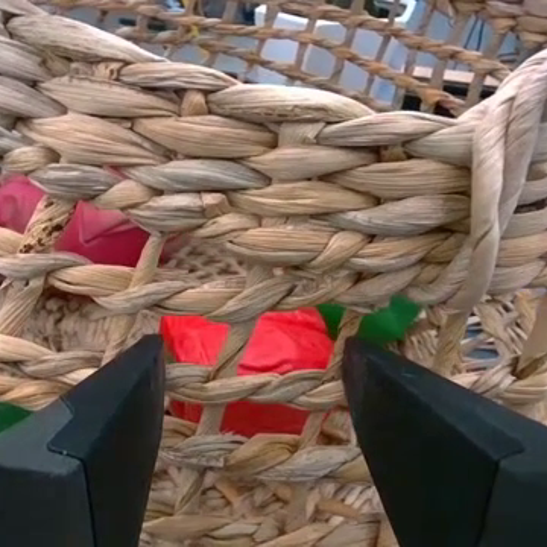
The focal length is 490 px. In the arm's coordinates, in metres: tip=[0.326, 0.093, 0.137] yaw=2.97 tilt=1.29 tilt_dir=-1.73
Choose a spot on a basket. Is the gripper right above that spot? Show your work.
Basket: pixel (499, 211)
Spot straight below the gripper: (250, 363)
Error right in the picture ≈ 0.044 m
Error up in the picture ≈ 0.003 m
Picture right, in the arm's axes = (cos(yaw), sin(yaw)) = (cos(2.97), sin(2.97)) = (-0.985, 0.171)
Picture up, in the arm's axes = (-sin(yaw), cos(yaw)) = (-0.171, -0.985)
Move = error right × picture right + error up × picture up = 0.044 × (-0.985, 0.171) + 0.003 × (-0.171, -0.985) = (-0.044, 0.005) m
New position = tip + move = (0.326, 0.093) + (-0.044, 0.005) = (0.282, 0.098) m
Distance to move = √((-0.044)² + 0.005²) = 0.044 m
Lined up (within 0.02 m)? 0.044 ≥ 0.02, so no
